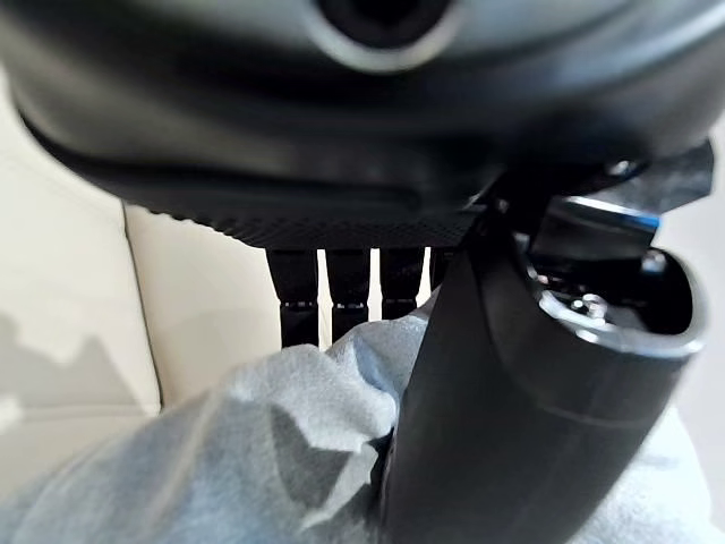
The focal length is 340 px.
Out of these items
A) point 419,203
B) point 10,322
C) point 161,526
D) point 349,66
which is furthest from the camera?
point 10,322

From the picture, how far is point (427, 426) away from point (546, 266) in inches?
1.77

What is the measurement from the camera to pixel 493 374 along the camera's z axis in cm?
6.5

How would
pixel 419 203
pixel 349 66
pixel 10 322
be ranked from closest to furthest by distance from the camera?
pixel 349 66, pixel 419 203, pixel 10 322

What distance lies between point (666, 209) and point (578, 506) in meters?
0.061

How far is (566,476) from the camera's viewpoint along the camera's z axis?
64mm

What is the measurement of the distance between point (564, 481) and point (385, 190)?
0.065 meters

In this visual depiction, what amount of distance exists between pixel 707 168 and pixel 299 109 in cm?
7.0

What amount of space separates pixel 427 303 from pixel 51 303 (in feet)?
1.097

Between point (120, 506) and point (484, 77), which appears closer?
point (484, 77)

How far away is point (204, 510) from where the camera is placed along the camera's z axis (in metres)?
0.094

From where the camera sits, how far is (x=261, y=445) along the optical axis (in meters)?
0.096

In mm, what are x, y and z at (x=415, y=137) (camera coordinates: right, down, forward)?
(6, -23, 54)

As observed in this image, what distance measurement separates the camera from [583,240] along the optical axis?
6.0 centimetres

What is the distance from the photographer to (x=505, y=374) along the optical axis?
2.47 inches

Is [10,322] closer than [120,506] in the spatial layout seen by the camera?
No

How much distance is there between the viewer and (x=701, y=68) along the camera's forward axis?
4.6 centimetres

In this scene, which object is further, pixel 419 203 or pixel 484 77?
pixel 419 203

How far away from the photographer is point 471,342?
0.223 ft

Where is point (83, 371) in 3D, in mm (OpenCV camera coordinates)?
(-249, 72, 289)

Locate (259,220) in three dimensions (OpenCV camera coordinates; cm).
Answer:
(-2.6, -1.4, 7.4)

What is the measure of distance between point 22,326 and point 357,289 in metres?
0.284

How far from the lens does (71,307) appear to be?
298 mm
